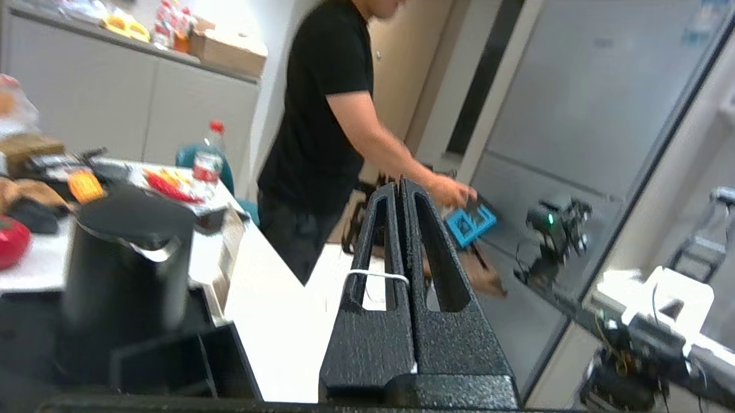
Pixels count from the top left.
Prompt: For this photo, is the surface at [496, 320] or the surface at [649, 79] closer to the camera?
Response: surface at [649, 79]

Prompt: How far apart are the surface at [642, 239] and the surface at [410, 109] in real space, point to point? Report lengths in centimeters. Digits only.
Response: 192

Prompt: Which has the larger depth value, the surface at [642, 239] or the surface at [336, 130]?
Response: surface at [642, 239]

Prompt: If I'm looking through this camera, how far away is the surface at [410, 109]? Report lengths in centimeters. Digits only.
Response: 290

